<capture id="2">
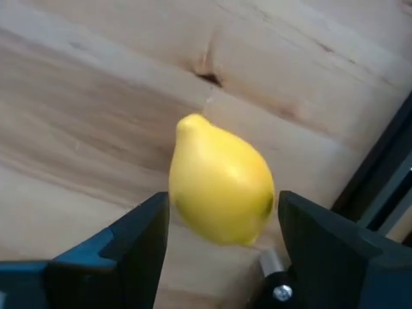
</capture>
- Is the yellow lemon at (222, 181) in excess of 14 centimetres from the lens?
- no
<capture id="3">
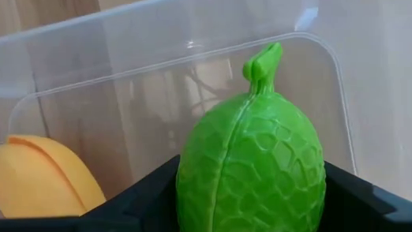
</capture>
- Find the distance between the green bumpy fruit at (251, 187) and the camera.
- Along the camera's viewing axis, the green bumpy fruit at (251, 187) is 6.6 centimetres out.
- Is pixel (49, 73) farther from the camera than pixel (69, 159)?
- yes
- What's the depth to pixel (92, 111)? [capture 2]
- Pixel (92, 111) lies at roughly 12.8 centimetres from the camera.
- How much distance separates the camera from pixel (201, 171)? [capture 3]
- From the lens, pixel (201, 171) is about 7.1 centimetres away.
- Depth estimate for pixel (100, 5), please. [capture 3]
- Relative to the camera, pixel (100, 5) sits at a depth of 13.5 centimetres.
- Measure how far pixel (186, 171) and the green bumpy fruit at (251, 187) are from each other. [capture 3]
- The real-world distance between pixel (186, 171) and the green bumpy fruit at (251, 187) is approximately 2.1 centimetres.
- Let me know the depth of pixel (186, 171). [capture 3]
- The distance from the camera to pixel (186, 171) comes out to 7.7 centimetres.
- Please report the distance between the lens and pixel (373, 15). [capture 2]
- Pixel (373, 15) is at a depth of 12.2 centimetres.
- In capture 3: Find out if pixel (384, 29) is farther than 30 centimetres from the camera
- no
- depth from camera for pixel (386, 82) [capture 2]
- The picture puts pixel (386, 82) at a depth of 13.4 centimetres.
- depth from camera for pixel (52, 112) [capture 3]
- Measured from the camera, pixel (52, 112) is 14.3 centimetres away.
